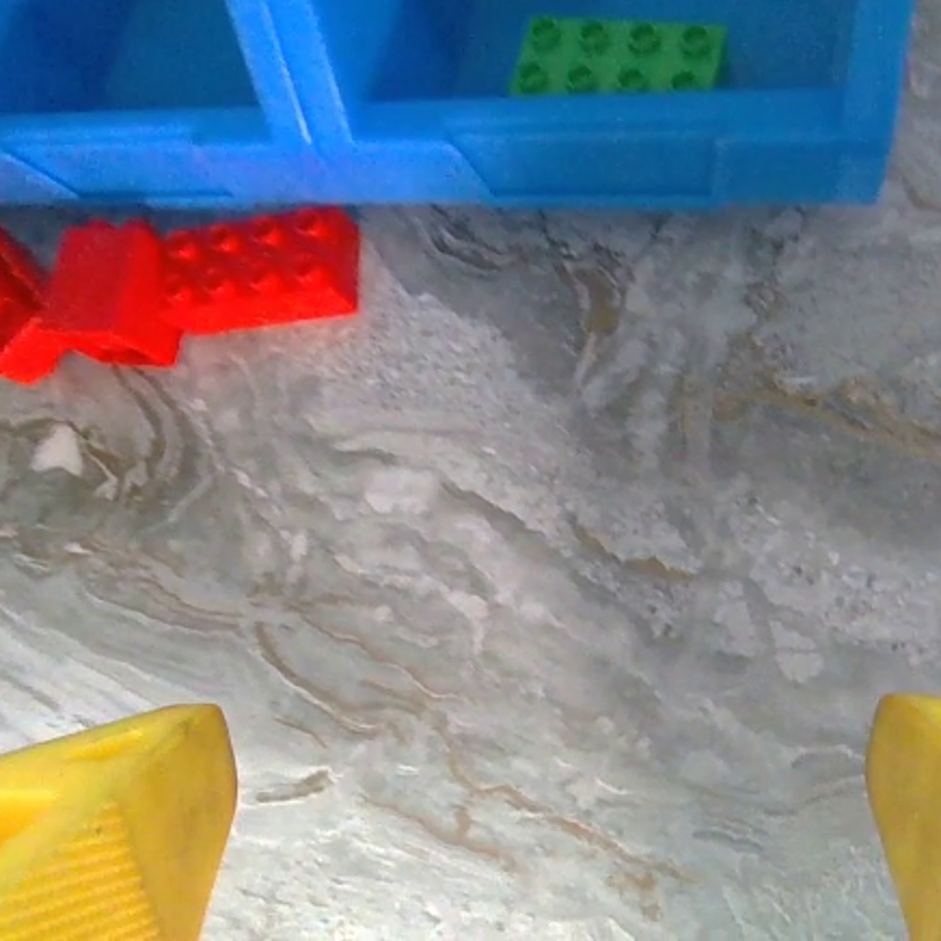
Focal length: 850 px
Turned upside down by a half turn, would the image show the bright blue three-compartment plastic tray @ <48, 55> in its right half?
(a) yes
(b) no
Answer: a
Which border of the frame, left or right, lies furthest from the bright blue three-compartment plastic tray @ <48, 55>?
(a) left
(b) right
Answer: b
